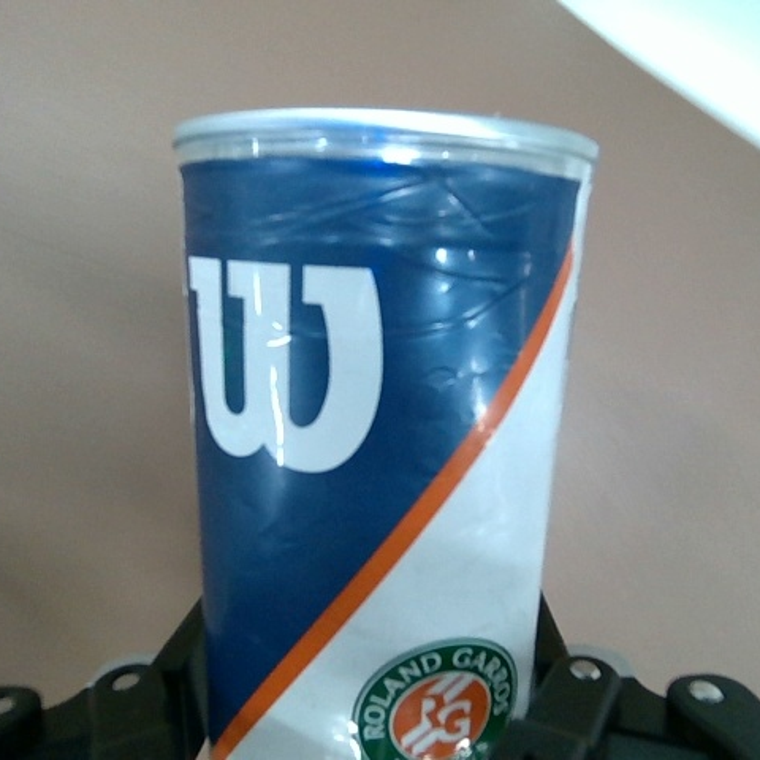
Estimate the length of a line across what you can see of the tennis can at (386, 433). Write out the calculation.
Physical size ≈ 6.1 cm
Edge pixels: (195, 433), (556, 433)
Size in the image = 556 − 195 = 361 px
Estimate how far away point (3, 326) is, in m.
0.287
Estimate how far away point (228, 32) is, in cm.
28.4
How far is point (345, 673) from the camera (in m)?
0.096
